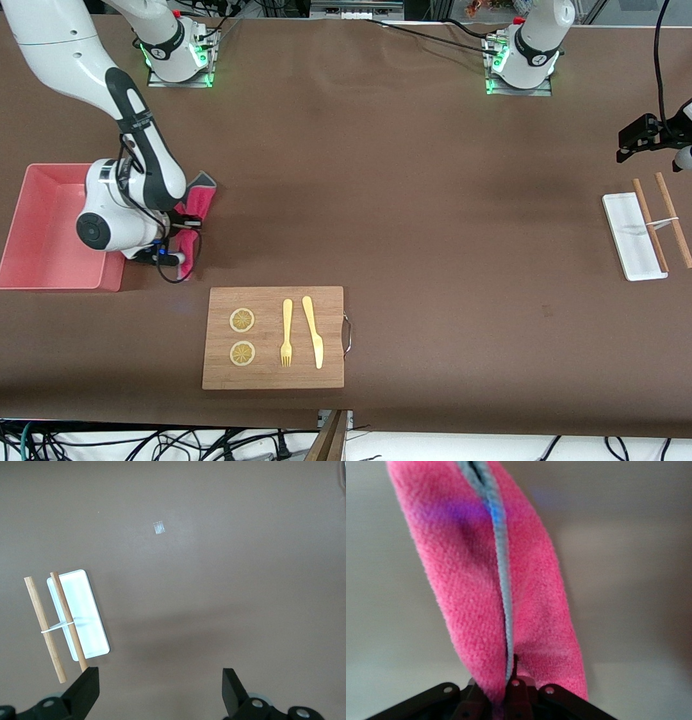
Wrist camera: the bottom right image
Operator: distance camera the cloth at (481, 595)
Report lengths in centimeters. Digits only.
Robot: 10
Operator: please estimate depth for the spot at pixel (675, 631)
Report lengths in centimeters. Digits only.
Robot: 14
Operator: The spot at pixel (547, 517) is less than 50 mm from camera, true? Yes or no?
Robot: no
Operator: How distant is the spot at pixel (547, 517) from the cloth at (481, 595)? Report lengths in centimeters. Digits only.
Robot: 5
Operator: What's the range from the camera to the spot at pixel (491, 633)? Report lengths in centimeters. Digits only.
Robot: 10
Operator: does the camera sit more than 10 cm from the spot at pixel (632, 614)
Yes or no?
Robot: yes
